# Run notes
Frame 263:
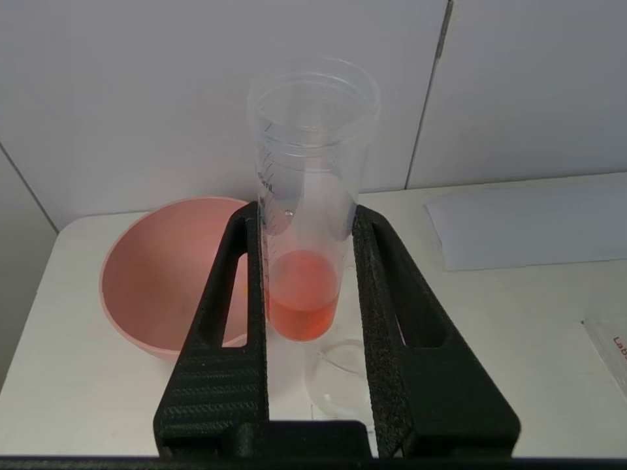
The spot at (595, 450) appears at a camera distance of 31.4 cm.
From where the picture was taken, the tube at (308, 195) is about 10.7 cm away.
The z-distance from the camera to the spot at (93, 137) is 37.5 cm.
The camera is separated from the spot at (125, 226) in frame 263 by 44.3 cm.
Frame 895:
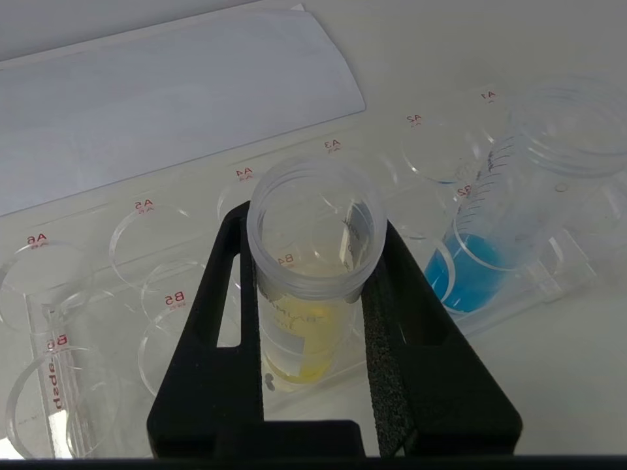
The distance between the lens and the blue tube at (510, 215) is 13.6 cm.
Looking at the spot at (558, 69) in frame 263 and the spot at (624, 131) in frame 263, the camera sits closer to the spot at (558, 69) in frame 263.
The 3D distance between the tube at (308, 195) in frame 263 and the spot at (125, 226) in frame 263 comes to 39.4 cm.
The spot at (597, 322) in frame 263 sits 37.4 cm from the camera.
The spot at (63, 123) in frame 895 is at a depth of 23.0 cm.
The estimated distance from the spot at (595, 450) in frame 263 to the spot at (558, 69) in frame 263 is 31.0 cm.
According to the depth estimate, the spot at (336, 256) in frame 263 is 12.7 cm from the camera.
